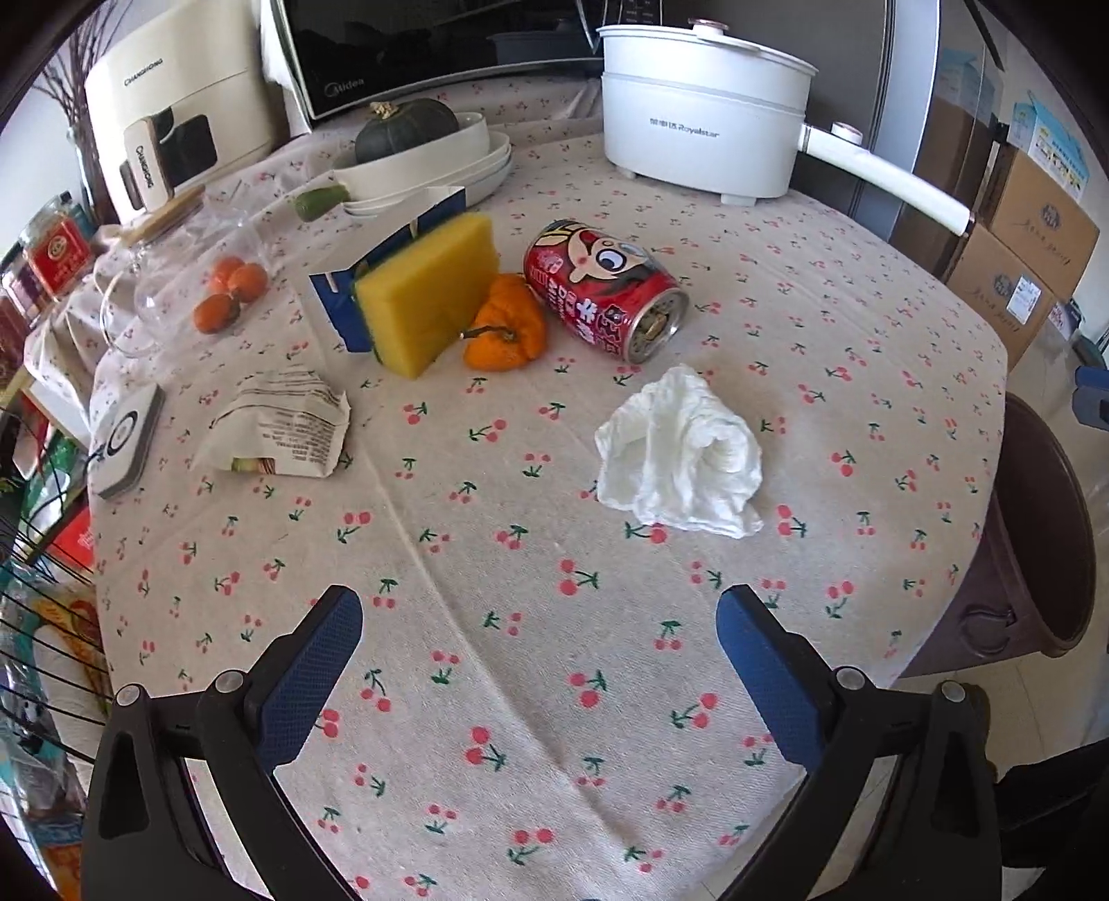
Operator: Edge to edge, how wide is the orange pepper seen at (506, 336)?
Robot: 38 mm
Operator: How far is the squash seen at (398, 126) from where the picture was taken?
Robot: 263 mm
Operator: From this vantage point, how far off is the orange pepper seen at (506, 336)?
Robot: 202 mm
